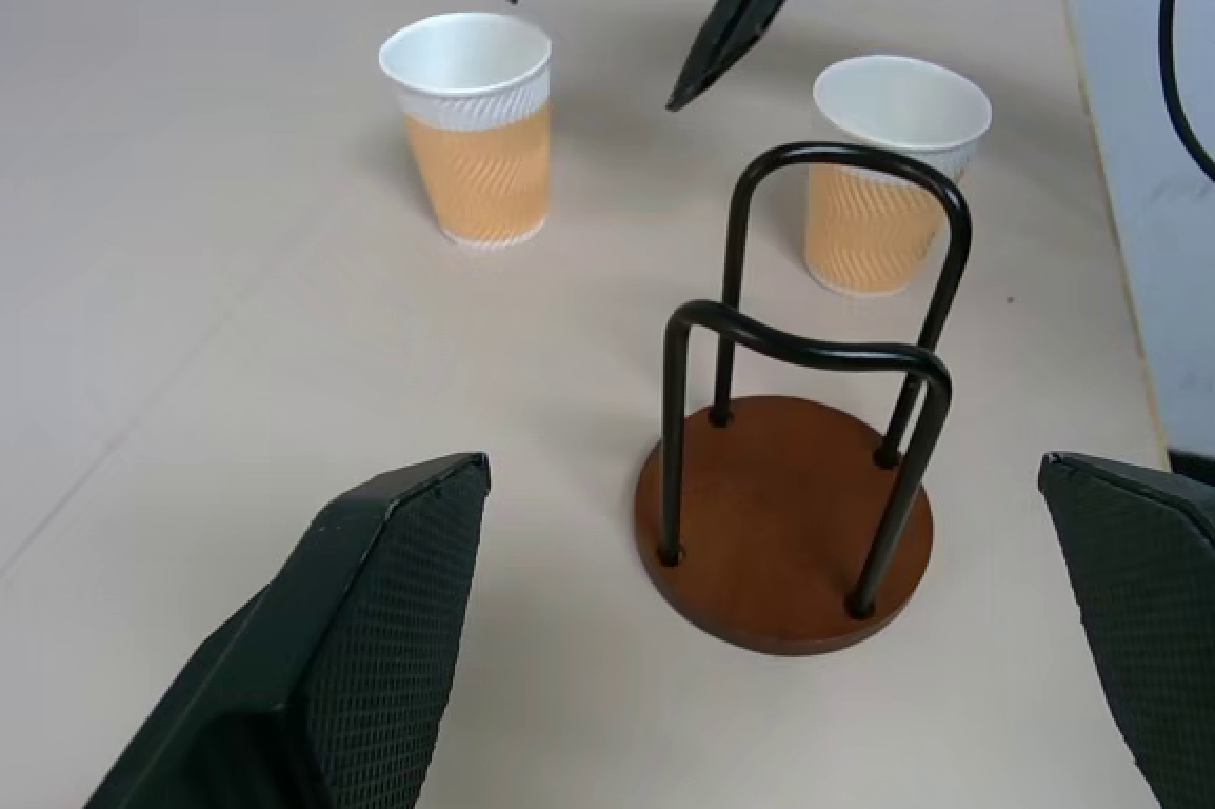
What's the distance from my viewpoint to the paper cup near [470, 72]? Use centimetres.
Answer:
It's roughly 36.7cm from the lens.
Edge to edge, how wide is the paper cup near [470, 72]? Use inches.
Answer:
That'd be about 2.4in.
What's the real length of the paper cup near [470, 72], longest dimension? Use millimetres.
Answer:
It measures roughly 102mm.
